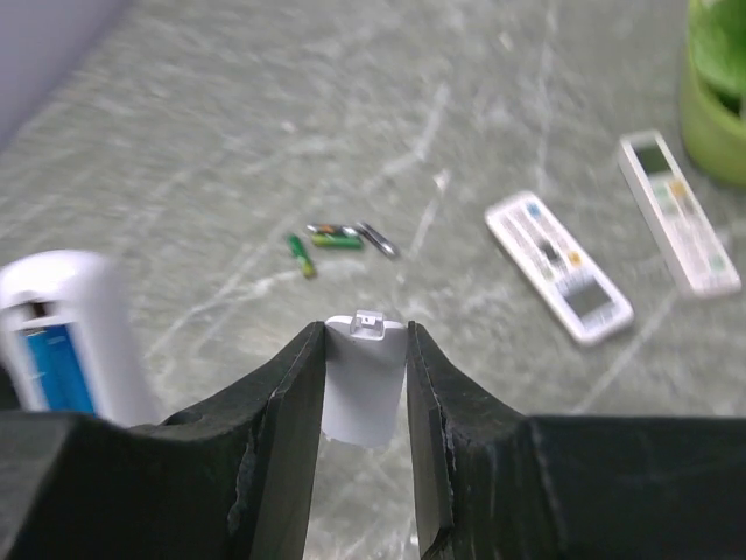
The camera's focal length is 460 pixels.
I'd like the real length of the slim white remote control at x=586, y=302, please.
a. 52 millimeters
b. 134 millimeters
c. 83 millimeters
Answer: b. 134 millimeters
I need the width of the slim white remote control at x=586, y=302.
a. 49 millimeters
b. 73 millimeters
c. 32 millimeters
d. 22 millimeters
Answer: a. 49 millimeters
